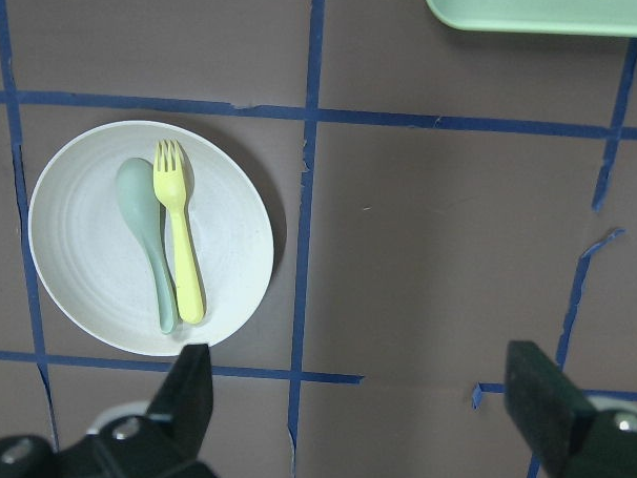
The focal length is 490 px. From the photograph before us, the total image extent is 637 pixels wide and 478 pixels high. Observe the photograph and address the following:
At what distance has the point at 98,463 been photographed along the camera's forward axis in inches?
3.63

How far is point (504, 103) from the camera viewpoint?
37.9 cm

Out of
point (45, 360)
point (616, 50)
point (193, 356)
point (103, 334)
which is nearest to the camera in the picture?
point (193, 356)

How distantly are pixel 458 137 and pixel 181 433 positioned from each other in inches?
13.08

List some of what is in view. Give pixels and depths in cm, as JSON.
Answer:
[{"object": "plate", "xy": [83, 247], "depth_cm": 41.7}, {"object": "fork", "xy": [180, 239], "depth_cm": 40.6}, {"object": "spoon", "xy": [151, 227], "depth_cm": 40.2}]

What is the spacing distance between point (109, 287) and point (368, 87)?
0.903 ft

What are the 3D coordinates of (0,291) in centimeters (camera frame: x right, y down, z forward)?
(-28.5, 4.7, 44.1)

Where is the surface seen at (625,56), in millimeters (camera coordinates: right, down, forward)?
(231, -138, 366)

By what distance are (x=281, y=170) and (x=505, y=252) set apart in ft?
0.66

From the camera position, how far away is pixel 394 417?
466 mm

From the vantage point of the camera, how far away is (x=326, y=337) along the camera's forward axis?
1.456 ft

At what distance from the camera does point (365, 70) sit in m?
0.38

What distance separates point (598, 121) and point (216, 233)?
0.32 metres

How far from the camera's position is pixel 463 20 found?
35.8 cm

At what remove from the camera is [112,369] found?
0.46m

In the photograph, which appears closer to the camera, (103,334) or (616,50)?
(616,50)

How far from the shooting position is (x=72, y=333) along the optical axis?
0.45m

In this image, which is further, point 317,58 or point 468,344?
point 468,344
